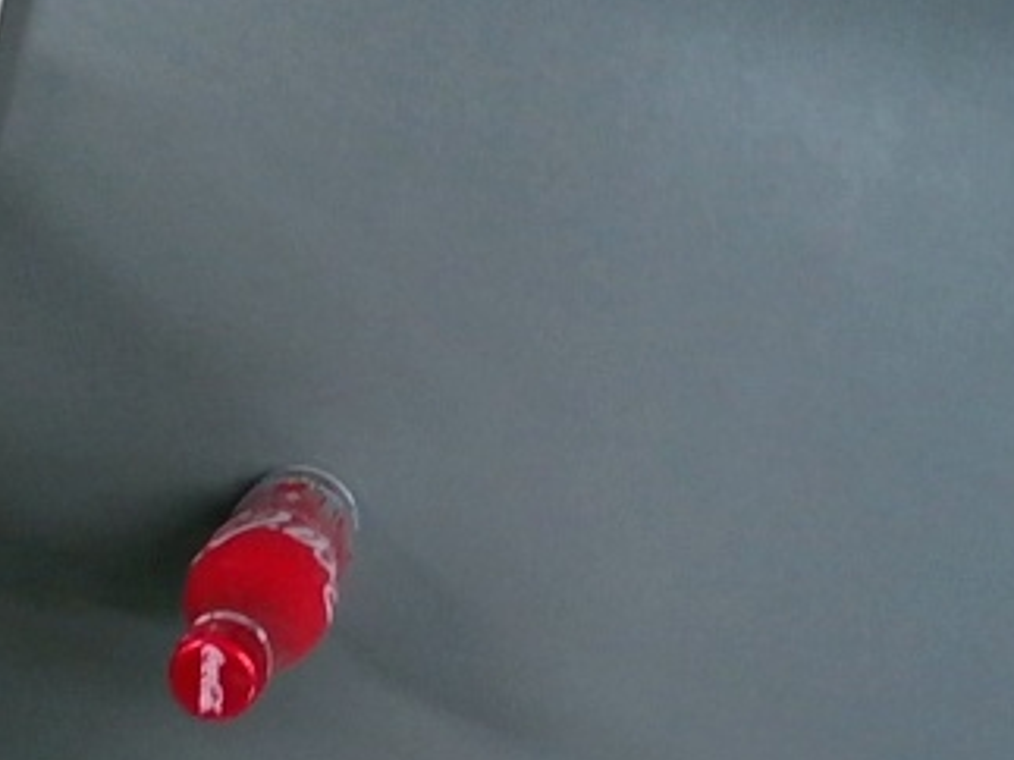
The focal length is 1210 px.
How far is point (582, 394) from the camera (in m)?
0.513
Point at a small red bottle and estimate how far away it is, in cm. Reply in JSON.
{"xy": [265, 573], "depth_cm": 40.9}
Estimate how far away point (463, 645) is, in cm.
54.5
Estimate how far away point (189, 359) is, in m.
0.523
